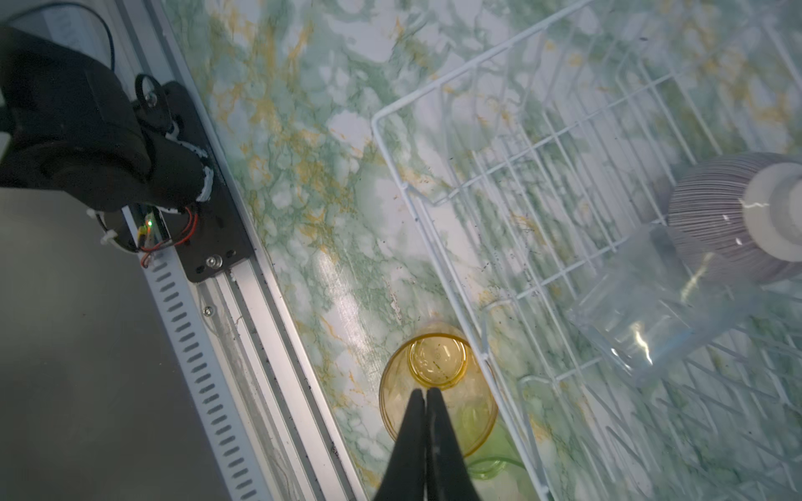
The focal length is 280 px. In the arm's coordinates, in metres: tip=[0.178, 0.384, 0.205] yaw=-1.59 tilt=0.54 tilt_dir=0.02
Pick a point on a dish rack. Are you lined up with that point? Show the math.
Dish rack: pixel (539, 152)
Going straight down, the gripper lands at: (425, 310)
Error right in the image: about 0.117 m
Error up in the image: about 0.153 m
Image right, in the arm's axes = (cos(yaw), sin(yaw)) = (cos(-1.59), sin(-1.59)) = (-0.019, -1.000)
Image up, in the arm's axes = (-sin(yaw), cos(yaw)) = (1.000, -0.019)
Move = error right * image right + error up * image up = 0.117 * (-0.019, -1.000) + 0.153 * (1.000, -0.019) = (0.151, -0.120) m
Target = tip + move = (0.178, 0.384) + (0.151, -0.120) = (0.329, 0.264) m
Distance to move = sqrt(0.151^2 + (-0.120)^2) = 0.193 m
Lined up (within 0.02 m)? 0.193 >= 0.02, so no
